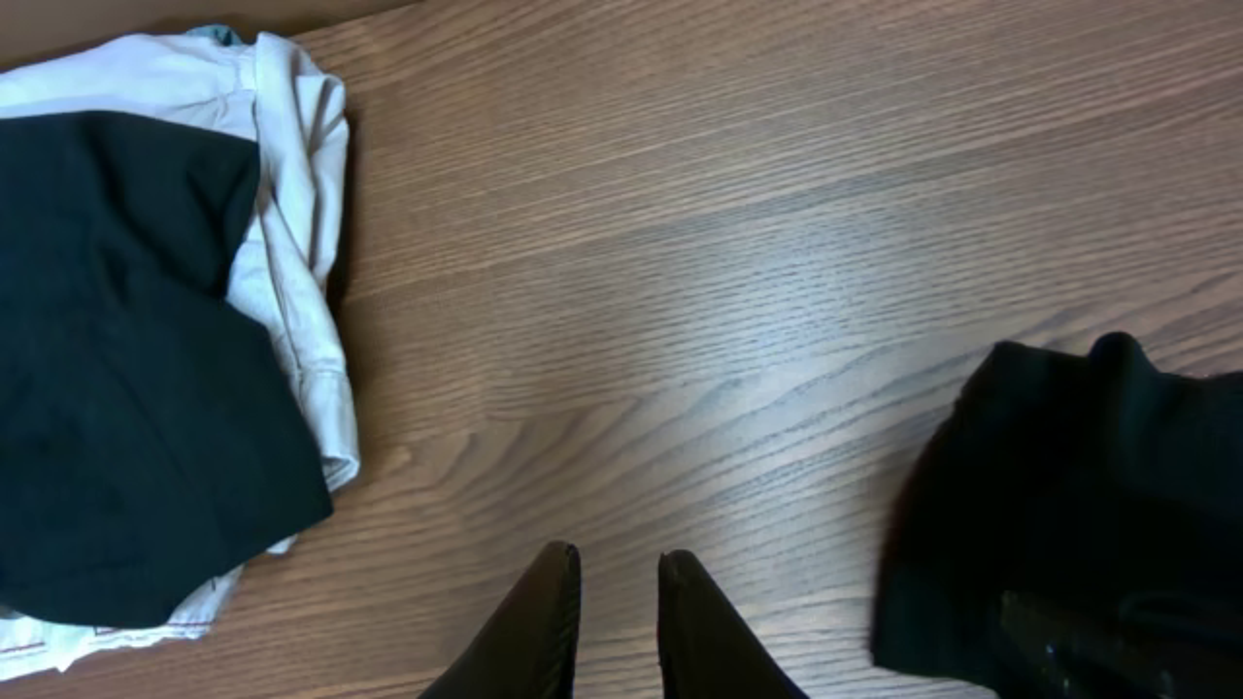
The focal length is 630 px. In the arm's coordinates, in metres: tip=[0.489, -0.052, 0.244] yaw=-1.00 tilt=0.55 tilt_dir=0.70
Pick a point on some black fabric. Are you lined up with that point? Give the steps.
Black fabric: pixel (162, 478)
Spot straight below the gripper: (655, 454)
Gap right in the picture ~ -0.181 m
Gap up in the picture ~ -0.004 m
Picture right, in the arm's axes = (cos(yaw), sin(yaw)) = (cos(-1.00), sin(-1.00)) = (0.540, -0.841)
Picture up, in the arm's axes = (-sin(yaw), cos(yaw)) = (0.841, 0.540)
Move = gap right * picture right + gap up * picture up = -0.181 * (0.540, -0.841) + (-0.004) * (0.841, 0.540) = (-0.101, 0.150) m
Goal = tip + move = (0.489, -0.052) + (-0.101, 0.150) = (0.388, 0.098) m
Distance to move = sqrt((-0.101)**2 + 0.150**2) = 0.181 m
Lined up (within 0.02 m)? 0.181 >= 0.02, so no
